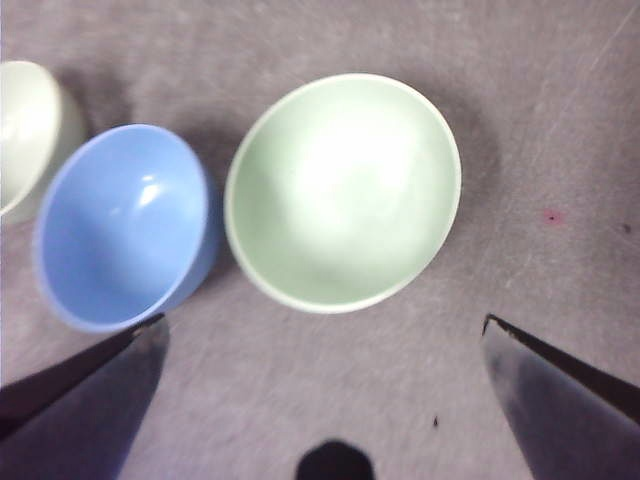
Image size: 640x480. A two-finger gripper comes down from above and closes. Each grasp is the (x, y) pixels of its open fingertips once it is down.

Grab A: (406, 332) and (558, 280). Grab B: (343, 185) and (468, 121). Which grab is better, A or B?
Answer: B

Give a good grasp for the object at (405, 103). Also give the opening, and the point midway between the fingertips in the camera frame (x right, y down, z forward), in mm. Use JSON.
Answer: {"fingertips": [[364, 183], [441, 105]], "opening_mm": 65, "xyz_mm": [45, -57, 274]}

